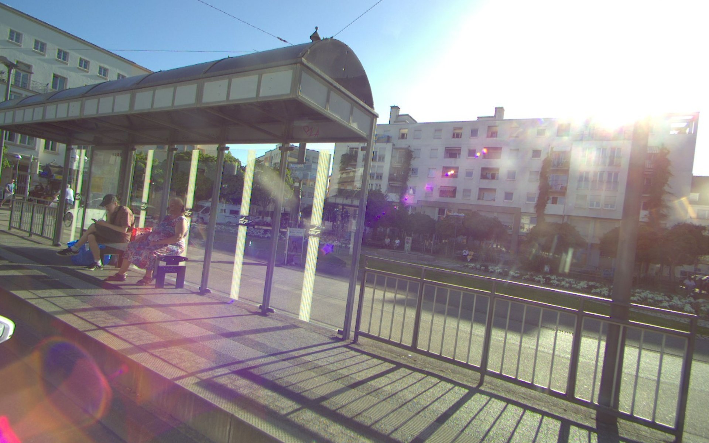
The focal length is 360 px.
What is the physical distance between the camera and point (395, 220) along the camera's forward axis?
39.1m

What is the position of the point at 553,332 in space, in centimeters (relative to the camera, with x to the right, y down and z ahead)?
(410, 202, 755)

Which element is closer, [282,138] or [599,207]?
[282,138]

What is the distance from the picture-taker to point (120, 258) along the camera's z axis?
6.50 metres

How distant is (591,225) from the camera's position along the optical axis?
44.3m

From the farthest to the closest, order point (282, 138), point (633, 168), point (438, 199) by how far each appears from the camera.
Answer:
point (438, 199) > point (282, 138) > point (633, 168)

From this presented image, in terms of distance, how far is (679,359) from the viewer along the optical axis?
6588 mm

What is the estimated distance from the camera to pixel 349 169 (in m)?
61.2

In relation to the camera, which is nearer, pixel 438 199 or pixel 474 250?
pixel 474 250

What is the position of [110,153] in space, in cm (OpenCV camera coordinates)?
(-479, -147, 711)

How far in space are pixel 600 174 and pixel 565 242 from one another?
24.1 m

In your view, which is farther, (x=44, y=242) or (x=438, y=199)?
(x=438, y=199)

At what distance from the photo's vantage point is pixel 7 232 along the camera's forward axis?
9.51m

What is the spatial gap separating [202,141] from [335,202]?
135 ft

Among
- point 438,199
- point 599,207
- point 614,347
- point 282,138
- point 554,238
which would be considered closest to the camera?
point 282,138

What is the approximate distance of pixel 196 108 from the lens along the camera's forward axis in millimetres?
3730

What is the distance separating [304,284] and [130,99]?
5428mm

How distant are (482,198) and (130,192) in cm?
5113

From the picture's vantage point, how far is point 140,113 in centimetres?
429

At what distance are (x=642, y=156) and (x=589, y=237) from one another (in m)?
49.0

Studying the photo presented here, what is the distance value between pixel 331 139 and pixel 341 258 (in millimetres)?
12644

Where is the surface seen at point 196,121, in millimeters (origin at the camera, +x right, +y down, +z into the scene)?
(-2521, -1671, 5764)

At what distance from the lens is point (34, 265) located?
5.60 meters
